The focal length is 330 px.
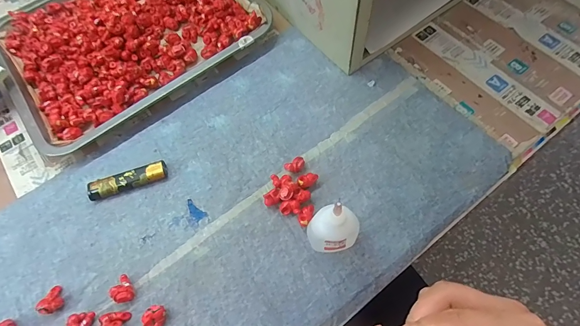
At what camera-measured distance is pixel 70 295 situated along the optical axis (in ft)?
1.02

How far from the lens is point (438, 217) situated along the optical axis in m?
0.32

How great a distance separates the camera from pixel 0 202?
14.01 inches

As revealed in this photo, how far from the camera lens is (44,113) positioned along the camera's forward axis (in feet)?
1.26

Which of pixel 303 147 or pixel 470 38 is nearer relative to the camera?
pixel 303 147

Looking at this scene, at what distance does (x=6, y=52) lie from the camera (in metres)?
0.43

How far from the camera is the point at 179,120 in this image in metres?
0.39

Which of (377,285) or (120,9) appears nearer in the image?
(377,285)

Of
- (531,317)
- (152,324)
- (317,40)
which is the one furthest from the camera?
(317,40)

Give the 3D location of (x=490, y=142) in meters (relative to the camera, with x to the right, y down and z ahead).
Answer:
(0.210, -0.021, 0.350)

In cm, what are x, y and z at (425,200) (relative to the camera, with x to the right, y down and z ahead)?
(13.4, 3.8, 33.0)

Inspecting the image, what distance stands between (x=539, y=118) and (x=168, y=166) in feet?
1.33

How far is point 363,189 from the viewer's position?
339 mm

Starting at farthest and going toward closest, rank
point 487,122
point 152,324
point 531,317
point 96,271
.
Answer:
point 487,122 → point 96,271 → point 152,324 → point 531,317

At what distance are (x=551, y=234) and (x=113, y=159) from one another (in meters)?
1.16

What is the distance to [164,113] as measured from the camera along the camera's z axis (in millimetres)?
394

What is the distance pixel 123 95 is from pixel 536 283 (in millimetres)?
1109

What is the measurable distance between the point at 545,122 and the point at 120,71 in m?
0.48

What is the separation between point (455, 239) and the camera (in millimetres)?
990

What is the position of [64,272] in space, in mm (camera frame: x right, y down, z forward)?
(-217, 105, 320)

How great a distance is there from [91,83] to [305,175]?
274 millimetres

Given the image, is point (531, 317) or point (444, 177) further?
point (444, 177)

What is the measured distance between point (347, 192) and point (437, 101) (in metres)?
0.15
